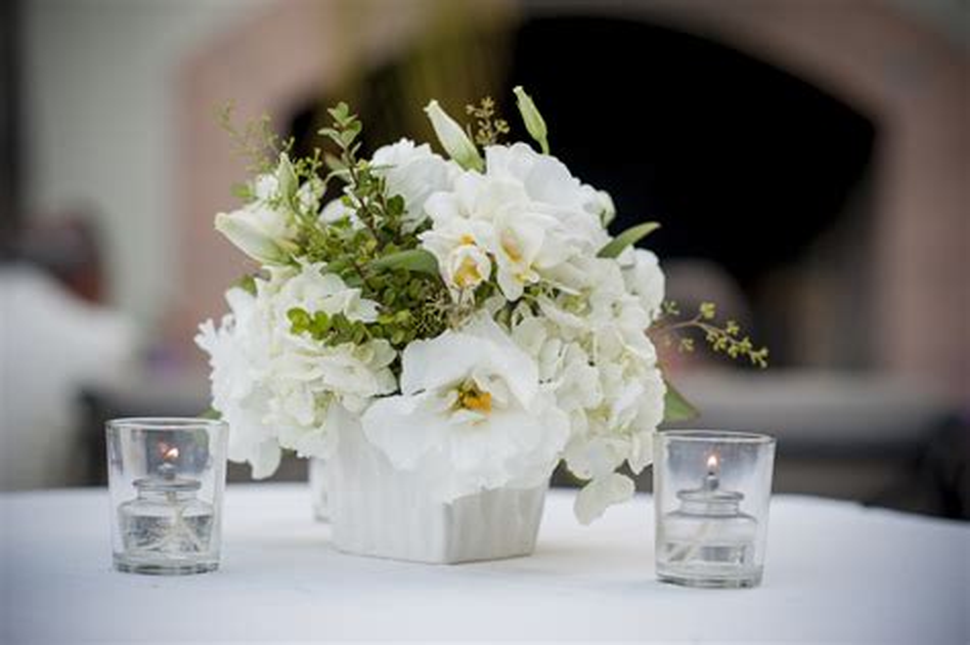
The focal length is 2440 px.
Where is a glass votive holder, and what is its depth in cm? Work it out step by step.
Position in the image: (166, 494)
Edge pixels: (164, 574), (166, 418)
Size in pixels = sqrt((166 - 164)^2 + (574 - 418)^2) = 156 px
Real size ≈ 7.3 cm
Distance = focal length * real size / size in pixels = 2440 * 7.3 / 156 = 114.2 cm
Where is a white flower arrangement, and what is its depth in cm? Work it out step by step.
Position in the image: (447, 314)
Edge pixels: (217, 228), (762, 363)
Size in pixels = sqrt((762 - 217)^2 + (363 - 228)^2) = 561 px
Real size ≈ 26.4 cm
Distance = focal length * real size / size in pixels = 2440 * 26.4 / 561 = 114.8 cm
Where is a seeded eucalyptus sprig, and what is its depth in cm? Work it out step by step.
Position in the image: (711, 334)
Edge pixels: (662, 320), (766, 353)
Size in pixels = sqrt((766 - 662)^2 + (353 - 320)^2) = 109 px
Real size ≈ 5.3 cm
Distance = focal length * real size / size in pixels = 2440 * 5.3 / 109 = 118.6 cm
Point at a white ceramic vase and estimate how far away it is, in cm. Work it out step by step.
Position in the image: (418, 517)
Edge pixels: (328, 492), (535, 539)
Size in pixels = sqrt((535 - 328)^2 + (539 - 492)^2) = 212 px
Real size ≈ 10.3 cm
Distance = focal length * real size / size in pixels = 2440 * 10.3 / 212 = 118.5 cm
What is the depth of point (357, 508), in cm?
120.1
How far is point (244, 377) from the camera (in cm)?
118.2
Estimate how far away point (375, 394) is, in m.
1.150
